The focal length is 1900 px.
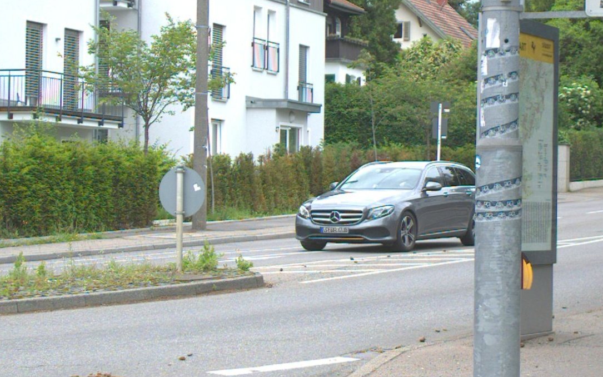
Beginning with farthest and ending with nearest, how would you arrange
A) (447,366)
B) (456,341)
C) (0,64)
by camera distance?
(0,64) > (456,341) > (447,366)

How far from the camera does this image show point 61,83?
5118cm

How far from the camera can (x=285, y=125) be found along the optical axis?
62743mm

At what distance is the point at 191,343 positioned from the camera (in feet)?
52.3

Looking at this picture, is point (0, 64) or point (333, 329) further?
point (0, 64)

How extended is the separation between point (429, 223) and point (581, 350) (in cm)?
1620

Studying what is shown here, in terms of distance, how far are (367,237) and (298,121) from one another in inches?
1269

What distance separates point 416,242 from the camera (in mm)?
30872

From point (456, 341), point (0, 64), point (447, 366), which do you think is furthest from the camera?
point (0, 64)

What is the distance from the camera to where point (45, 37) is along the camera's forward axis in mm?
50511

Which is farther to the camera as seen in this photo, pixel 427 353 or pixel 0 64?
pixel 0 64

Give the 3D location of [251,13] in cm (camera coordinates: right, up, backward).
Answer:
(-163, 563, -6181)

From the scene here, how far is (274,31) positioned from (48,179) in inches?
1126

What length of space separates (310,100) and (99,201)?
25.6 meters

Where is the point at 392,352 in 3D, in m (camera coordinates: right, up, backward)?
(0.74, -1.34, -15.67)

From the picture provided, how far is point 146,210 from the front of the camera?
39661 millimetres

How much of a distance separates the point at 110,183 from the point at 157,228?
1640 millimetres

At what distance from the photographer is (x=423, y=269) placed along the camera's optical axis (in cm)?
2606

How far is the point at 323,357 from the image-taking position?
15113mm

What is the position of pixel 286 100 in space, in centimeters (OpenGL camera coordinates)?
(-49, 285, -6256)

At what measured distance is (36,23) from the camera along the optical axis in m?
49.7

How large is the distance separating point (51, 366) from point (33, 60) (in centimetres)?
3614
